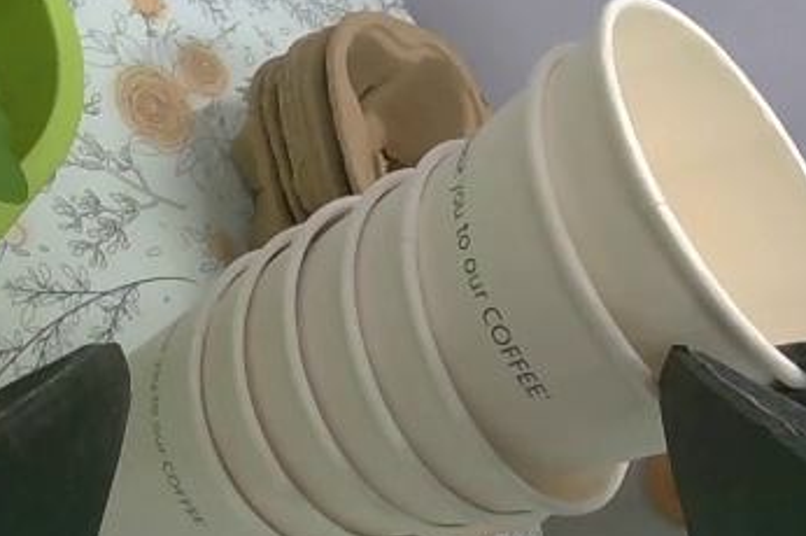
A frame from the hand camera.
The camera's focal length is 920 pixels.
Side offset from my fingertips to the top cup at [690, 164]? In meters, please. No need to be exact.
Right 0.07 meters.
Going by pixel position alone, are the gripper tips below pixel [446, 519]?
No.
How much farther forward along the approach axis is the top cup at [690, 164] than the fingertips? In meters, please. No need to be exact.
0.07 meters.
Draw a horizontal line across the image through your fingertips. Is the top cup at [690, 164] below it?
No.
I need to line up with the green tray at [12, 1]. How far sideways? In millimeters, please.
Left 113 millimeters.
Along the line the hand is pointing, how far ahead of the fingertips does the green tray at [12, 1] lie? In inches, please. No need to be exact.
6 inches.
